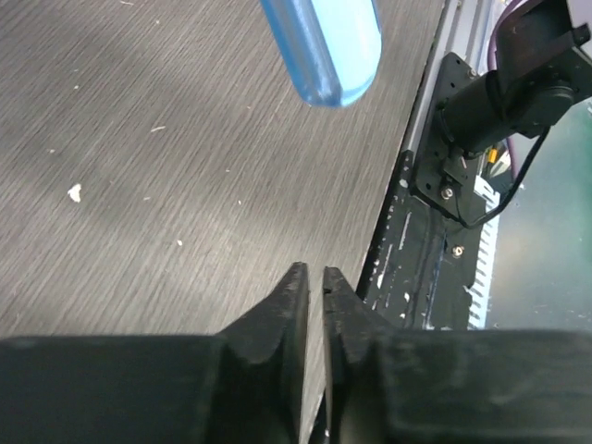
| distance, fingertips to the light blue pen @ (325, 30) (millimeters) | 91 |
